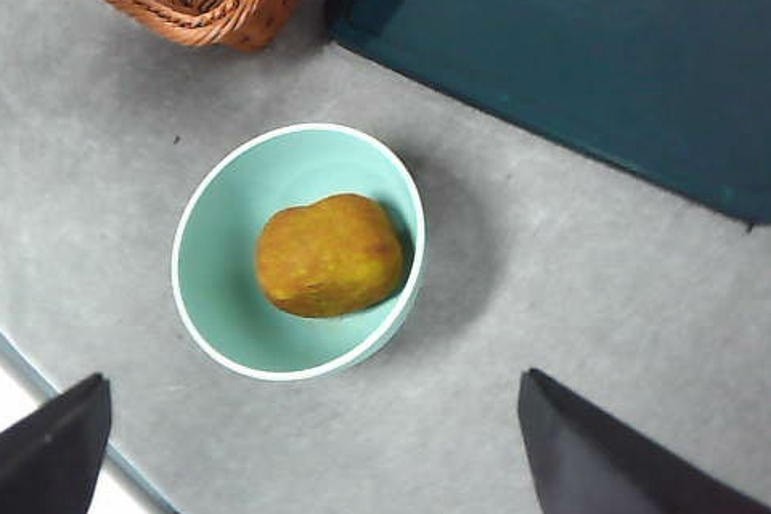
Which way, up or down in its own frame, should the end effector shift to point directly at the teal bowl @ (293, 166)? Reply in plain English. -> The gripper should go down.
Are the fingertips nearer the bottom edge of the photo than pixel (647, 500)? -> No.
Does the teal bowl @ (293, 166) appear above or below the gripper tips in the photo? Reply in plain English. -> In the photo, the teal bowl @ (293, 166) is above the gripper tips.
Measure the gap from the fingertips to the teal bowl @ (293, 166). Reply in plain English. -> I estimate 24.0 centimeters.
